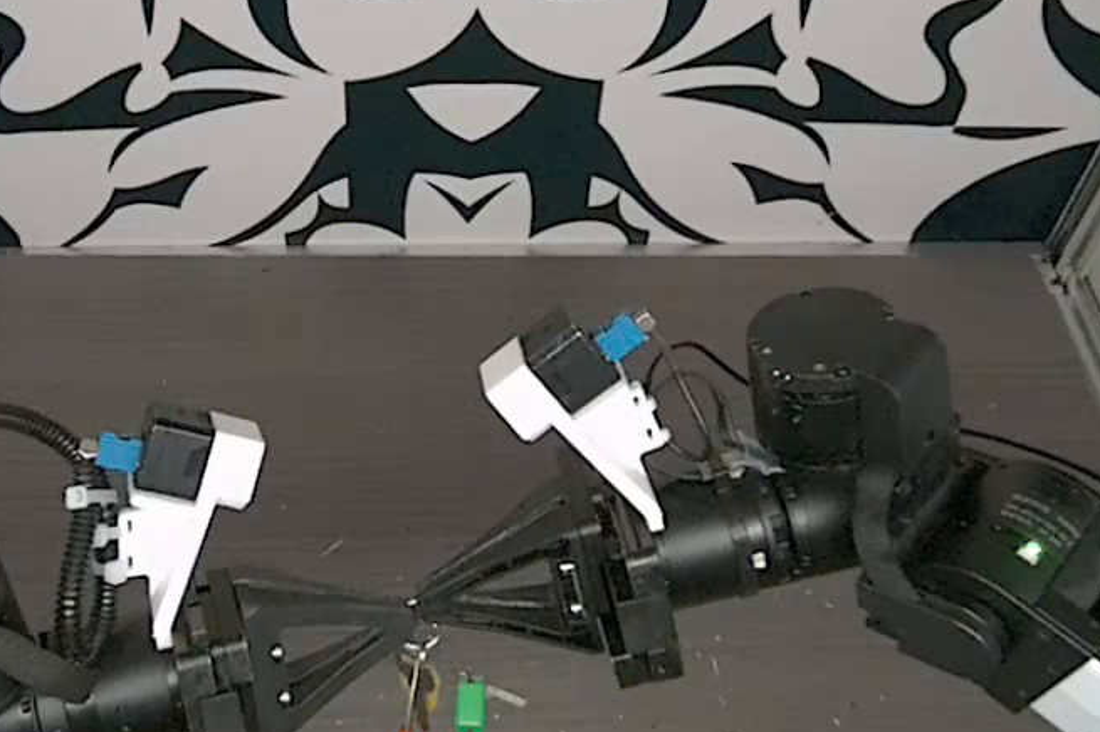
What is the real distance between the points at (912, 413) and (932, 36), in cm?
76.3
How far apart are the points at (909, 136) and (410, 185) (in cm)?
46.8
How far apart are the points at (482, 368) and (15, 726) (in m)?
0.23
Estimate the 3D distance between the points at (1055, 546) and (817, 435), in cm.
9.3
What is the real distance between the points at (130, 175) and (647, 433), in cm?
80.3
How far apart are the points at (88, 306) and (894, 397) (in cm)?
93.4
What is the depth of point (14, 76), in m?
1.12
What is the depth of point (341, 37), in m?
1.10
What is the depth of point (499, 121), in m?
1.16
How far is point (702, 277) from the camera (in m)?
1.26
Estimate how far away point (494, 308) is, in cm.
122.6
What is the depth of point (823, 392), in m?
0.47
